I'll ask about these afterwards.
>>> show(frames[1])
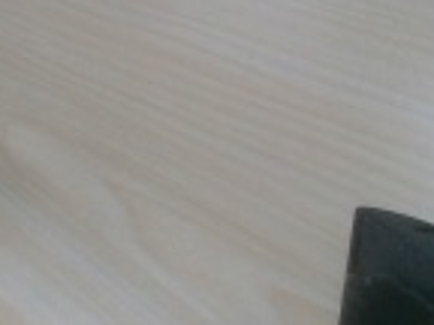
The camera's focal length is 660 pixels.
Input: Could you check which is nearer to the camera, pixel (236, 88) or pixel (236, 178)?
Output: Closer: pixel (236, 178)
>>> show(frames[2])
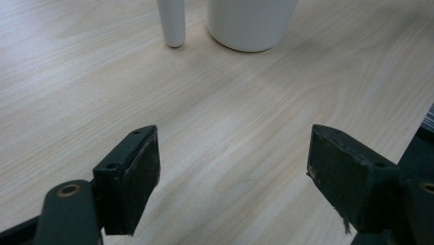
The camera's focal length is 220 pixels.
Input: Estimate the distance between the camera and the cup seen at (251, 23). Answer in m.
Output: 0.170 meters from the camera.
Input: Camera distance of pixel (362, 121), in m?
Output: Looks like 0.160 meters.
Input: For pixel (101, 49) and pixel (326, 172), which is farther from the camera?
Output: My answer is pixel (101, 49).
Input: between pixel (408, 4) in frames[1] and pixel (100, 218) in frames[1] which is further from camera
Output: pixel (408, 4) in frames[1]
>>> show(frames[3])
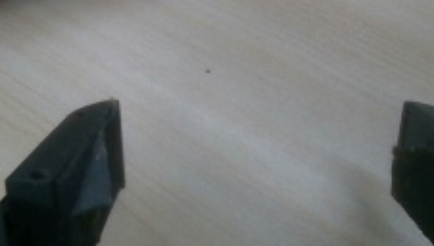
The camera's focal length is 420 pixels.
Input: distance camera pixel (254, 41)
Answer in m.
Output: About 0.139 meters.
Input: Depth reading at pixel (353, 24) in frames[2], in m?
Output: 0.228 meters.
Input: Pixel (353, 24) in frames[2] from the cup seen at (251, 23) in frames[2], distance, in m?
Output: My estimate is 0.131 meters.
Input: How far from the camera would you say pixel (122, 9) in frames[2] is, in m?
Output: That's 0.209 meters.
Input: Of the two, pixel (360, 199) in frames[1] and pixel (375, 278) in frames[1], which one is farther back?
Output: The farther one is pixel (360, 199) in frames[1].
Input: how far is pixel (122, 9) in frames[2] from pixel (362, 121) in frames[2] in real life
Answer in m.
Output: The distance is about 0.227 meters.
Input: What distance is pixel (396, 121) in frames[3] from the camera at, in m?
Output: I'd estimate 0.126 meters.
